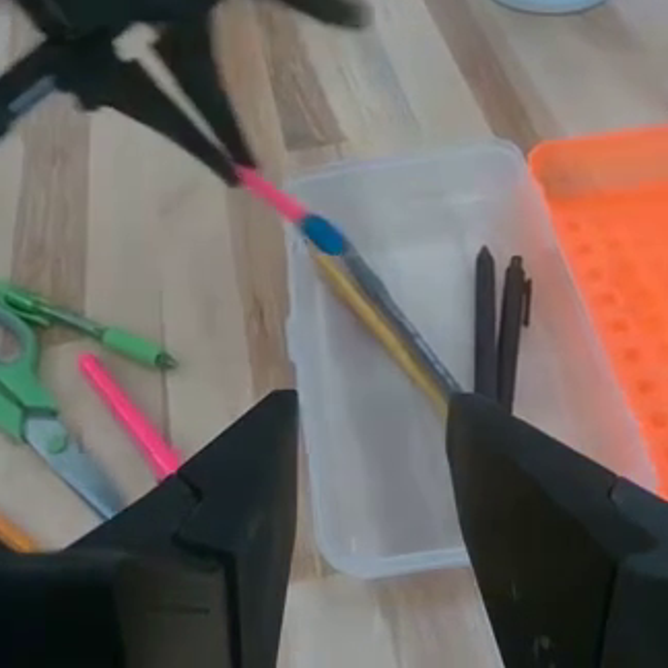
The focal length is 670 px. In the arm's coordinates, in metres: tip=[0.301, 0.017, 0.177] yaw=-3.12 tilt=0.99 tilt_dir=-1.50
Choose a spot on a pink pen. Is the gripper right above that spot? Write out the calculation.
Pink pen: pixel (159, 454)
Spot straight below the gripper: (377, 639)
Offset right in the picture ≈ -0.096 m
Offset up in the picture ≈ 0.078 m
Picture right, in the arm's axes = (cos(yaw), sin(yaw)) = (cos(-3.12), sin(-3.12)) = (-1.000, -0.022)
Picture up, in the arm's axes = (-sin(yaw), cos(yaw)) = (0.022, -1.000)
Move = offset right × picture right + offset up × picture up = -0.096 × (-1.000, -0.022) + 0.078 × (0.022, -1.000) = (0.098, -0.076) m
New position = tip + move = (0.301, 0.017) + (0.098, -0.076) = (0.399, -0.059) m
Length of the move = √(0.098² + (-0.076)²) = 0.124 m
Lined up (within 0.02 m)? 0.124 ≥ 0.02, so no
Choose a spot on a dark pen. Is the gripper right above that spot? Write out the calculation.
Dark pen: pixel (485, 266)
Spot straight below the gripper: (377, 639)
Offset right in the picture ≈ 0.066 m
Offset up in the picture ≈ 0.174 m
Picture right, in the arm's axes = (cos(yaw), sin(yaw)) = (cos(-3.12), sin(-3.12)) = (-1.000, -0.022)
Picture up, in the arm's axes = (-sin(yaw), cos(yaw)) = (0.022, -1.000)
Move = offset right × picture right + offset up × picture up = 0.066 × (-1.000, -0.022) + 0.174 × (0.022, -1.000) = (-0.062, -0.175) m
New position = tip + move = (0.301, 0.017) + (-0.062, -0.175) = (0.239, -0.158) m
Length of the move = √((-0.062)² + (-0.175)²) = 0.186 m
Lined up (within 0.02 m)? 0.186 ≥ 0.02, so no
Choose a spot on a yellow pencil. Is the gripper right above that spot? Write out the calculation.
Yellow pencil: pixel (339, 279)
Spot straight below the gripper: (377, 639)
Offset right in the picture ≈ -0.010 m
Offset up in the picture ≈ 0.173 m
Picture right, in the arm's axes = (cos(yaw), sin(yaw)) = (cos(-3.12), sin(-3.12)) = (-1.000, -0.022)
Picture up, in the arm's axes = (-sin(yaw), cos(yaw)) = (0.022, -1.000)
Move = offset right × picture right + offset up × picture up = -0.010 × (-1.000, -0.022) + 0.173 × (0.022, -1.000) = (0.014, -0.173) m
New position = tip + move = (0.301, 0.017) + (0.014, -0.173) = (0.315, -0.156) m
Length of the move = √(0.014² + (-0.173)²) = 0.174 m
Lined up (within 0.02 m)? 0.174 ≥ 0.02, so no
